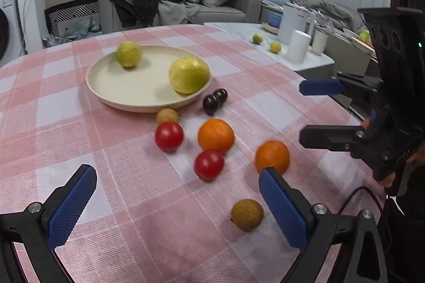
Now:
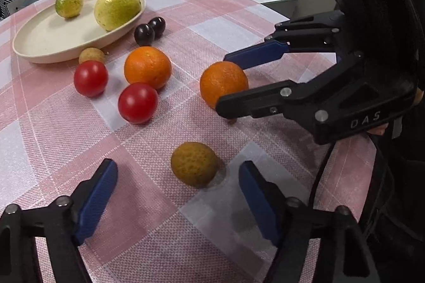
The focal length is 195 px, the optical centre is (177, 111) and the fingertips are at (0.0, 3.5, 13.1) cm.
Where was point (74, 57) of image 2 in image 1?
[149, 111]
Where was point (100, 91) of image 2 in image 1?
[175, 149]
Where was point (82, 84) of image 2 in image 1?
[162, 141]
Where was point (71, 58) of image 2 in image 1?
[145, 111]
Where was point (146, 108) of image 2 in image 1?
[216, 170]
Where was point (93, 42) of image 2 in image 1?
[171, 104]
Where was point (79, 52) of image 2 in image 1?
[157, 109]
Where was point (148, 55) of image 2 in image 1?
[220, 127]
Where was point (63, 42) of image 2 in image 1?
[137, 93]
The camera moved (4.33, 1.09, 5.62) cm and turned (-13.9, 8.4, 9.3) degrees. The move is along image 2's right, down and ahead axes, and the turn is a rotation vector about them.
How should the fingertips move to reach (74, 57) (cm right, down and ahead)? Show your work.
Same point in image 1: (149, 111)
Lens distortion: too large to triangulate
Depth ≈ 20.5 cm
Right of the camera ≈ -12.4 cm
Down from the camera ≈ -6.6 cm
From the fingertips = (right, down, depth) − fingertips = (-12.4, -6.6, 20.5) − (0.0, 3.5, 13.1) = (-12.4, -10.1, 7.4) cm
Between the fingers? no
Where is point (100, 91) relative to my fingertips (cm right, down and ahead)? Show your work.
Same point in image 1: (175, 149)
Lens distortion: too large to triangulate
Depth ≈ 18.3 cm
Right of the camera ≈ -7.7 cm
Down from the camera ≈ -1.9 cm
From the fingertips = (right, down, depth) − fingertips = (-7.7, -1.9, 18.3) − (0.0, 3.5, 13.1) = (-7.7, -5.4, 5.2) cm
Between the fingers? no
